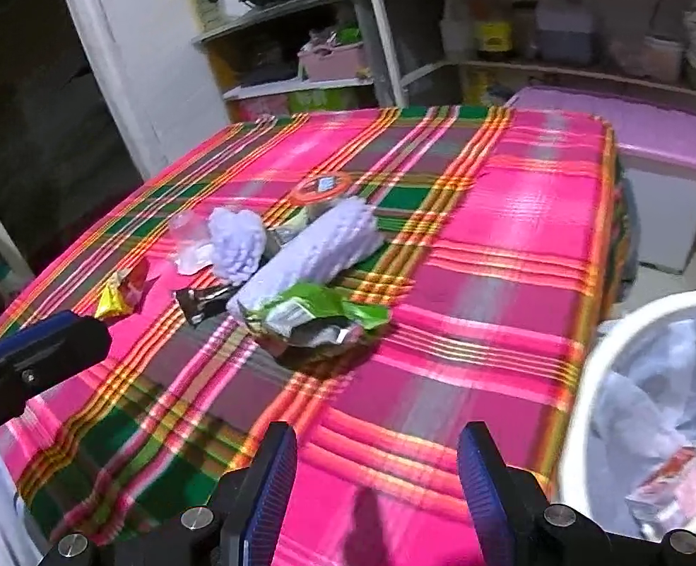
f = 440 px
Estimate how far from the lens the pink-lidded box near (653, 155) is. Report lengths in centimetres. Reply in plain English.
About 68.2 centimeters from the camera.
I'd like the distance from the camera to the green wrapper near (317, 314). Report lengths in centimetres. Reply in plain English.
Approximately 20.3 centimeters.
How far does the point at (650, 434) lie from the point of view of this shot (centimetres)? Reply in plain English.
Roughly 25.1 centimeters.
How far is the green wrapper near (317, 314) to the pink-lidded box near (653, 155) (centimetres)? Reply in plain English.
My estimate is 82.7 centimeters.
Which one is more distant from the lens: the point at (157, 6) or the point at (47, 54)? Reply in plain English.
The point at (47, 54), by depth.
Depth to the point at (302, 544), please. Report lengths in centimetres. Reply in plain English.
Roughly 15.2 centimeters from the viewpoint.
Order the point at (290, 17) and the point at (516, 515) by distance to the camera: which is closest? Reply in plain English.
Should be the point at (516, 515).
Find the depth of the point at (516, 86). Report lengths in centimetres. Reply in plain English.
It's 116.4 centimeters away.
